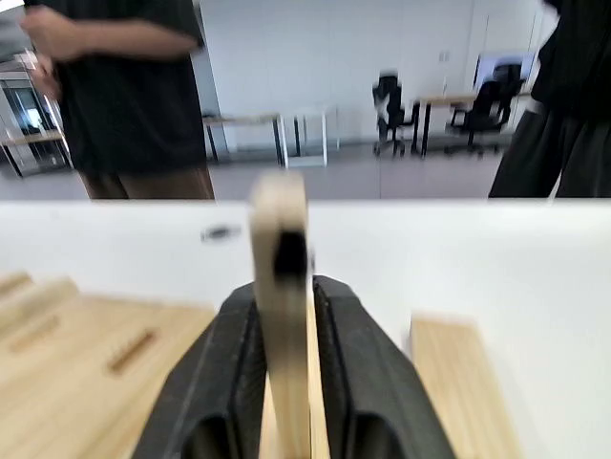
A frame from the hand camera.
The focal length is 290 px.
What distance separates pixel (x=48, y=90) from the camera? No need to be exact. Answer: 726 millimetres
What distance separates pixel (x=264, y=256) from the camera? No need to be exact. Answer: 66 millimetres
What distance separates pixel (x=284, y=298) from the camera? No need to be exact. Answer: 71 millimetres
